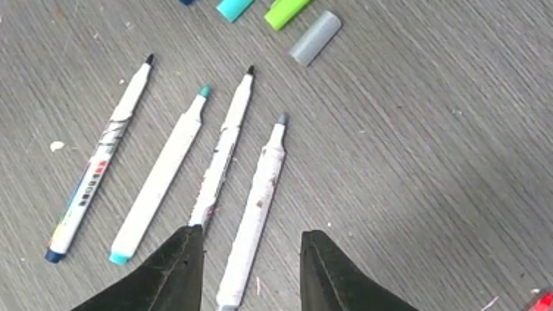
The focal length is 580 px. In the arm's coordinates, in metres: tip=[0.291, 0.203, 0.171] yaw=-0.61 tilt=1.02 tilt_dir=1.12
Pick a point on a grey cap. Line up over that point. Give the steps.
Grey cap: pixel (327, 25)
Going straight down, the gripper lands at: (328, 243)
Error right in the picture ≈ 0.003 m
Error up in the picture ≈ 0.112 m
Picture right, in the arm's axes = (cos(yaw), sin(yaw)) = (cos(-0.61), sin(-0.61)) = (0.820, -0.573)
Picture up, in the arm's axes = (-sin(yaw), cos(yaw)) = (0.573, 0.820)
Move = error right × picture right + error up × picture up = 0.003 × (0.820, -0.573) + 0.112 × (0.573, 0.820) = (0.067, 0.090) m
Goal = tip + move = (0.291, 0.203) + (0.067, 0.090) = (0.358, 0.293) m
Length of the move = √(0.067² + 0.090²) = 0.112 m
Already lined up (within 0.02 m)? 0.112 ≥ 0.02, so no
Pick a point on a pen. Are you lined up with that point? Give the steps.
Pen: pixel (81, 198)
Going straight down, the gripper lands at: (328, 243)
Error right in the picture ≈ -0.142 m
Error up in the picture ≈ 0.025 m
Picture right, in the arm's axes = (cos(yaw), sin(yaw)) = (cos(-0.61), sin(-0.61)) = (0.820, -0.573)
Picture up, in the arm's axes = (-sin(yaw), cos(yaw)) = (0.573, 0.820)
Move = error right × picture right + error up × picture up = -0.142 × (0.820, -0.573) + 0.025 × (0.573, 0.820) = (-0.102, 0.102) m
Goal = tip + move = (0.291, 0.203) + (-0.102, 0.102) = (0.189, 0.305) m
Length of the move = √((-0.102)² + 0.102²) = 0.144 m
Lined up (within 0.02 m)? 0.144 ≥ 0.02, so no
